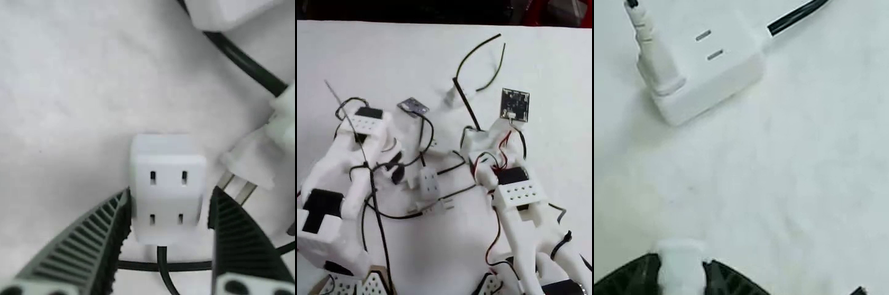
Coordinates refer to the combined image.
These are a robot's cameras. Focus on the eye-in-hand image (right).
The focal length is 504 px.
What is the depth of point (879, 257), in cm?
18.0
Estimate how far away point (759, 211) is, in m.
0.20
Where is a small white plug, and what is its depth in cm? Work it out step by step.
Location: (681, 285)
Opposite edges: (659, 294), (704, 294)
Apparent size = 704 - 659 = 45 px
Actual size ~ 1.1 cm
Depth = focal length * actual size / apparent size = 504 * 1.1 / 45 = 12.3 cm
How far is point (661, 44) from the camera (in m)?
0.19
